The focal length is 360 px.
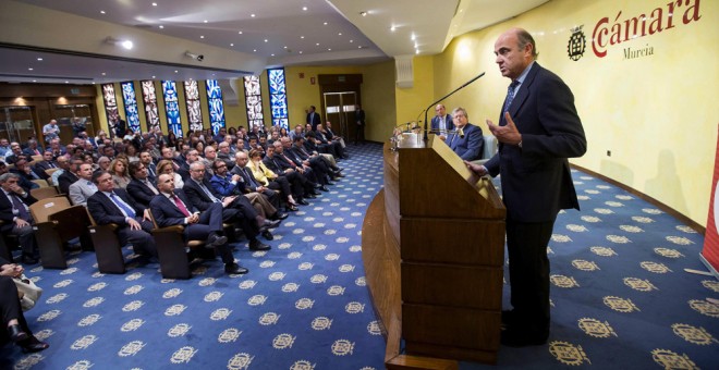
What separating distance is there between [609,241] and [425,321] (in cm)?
274

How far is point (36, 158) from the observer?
905 centimetres

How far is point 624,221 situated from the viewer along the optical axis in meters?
4.09

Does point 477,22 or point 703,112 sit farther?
point 477,22

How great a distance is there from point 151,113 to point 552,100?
20463 mm

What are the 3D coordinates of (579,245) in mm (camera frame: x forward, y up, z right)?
(3510, -589, 2140)

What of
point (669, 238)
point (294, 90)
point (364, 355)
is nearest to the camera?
point (364, 355)

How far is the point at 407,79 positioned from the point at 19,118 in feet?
52.5

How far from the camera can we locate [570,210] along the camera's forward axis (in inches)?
176

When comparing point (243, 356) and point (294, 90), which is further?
point (294, 90)

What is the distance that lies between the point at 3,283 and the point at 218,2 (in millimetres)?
5514

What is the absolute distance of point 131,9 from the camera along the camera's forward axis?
660 centimetres

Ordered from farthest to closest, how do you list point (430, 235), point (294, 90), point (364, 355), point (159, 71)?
point (294, 90) → point (159, 71) → point (364, 355) → point (430, 235)

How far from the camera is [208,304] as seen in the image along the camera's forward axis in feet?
9.95

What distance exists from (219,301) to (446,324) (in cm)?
206

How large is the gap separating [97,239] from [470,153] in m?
4.50

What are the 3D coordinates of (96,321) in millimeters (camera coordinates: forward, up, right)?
(2895, -1099, -2115)

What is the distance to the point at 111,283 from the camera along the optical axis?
360cm

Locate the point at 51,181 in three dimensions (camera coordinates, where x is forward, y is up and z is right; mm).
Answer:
(6301, 67, -5386)

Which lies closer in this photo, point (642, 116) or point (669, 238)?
point (669, 238)

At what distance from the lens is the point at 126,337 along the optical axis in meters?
2.64

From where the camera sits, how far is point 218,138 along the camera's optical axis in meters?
11.1

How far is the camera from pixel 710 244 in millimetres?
2891
